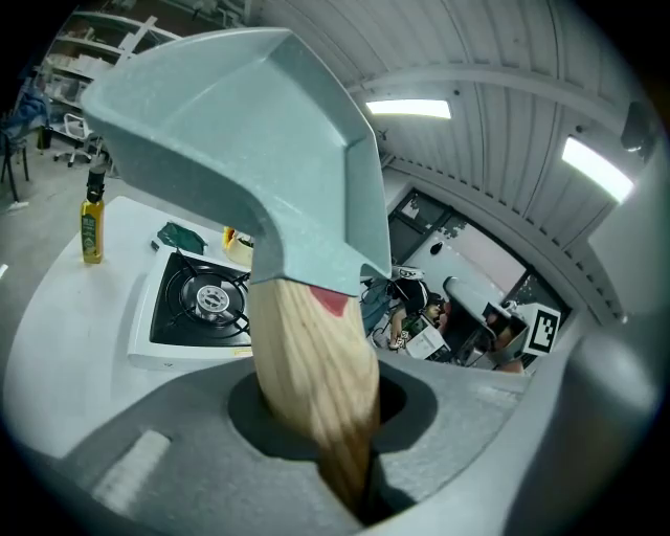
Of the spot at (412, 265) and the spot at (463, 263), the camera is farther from the spot at (412, 265).
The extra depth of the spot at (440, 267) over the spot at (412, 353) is 0.7 m.
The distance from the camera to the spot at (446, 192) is 2.3 m.
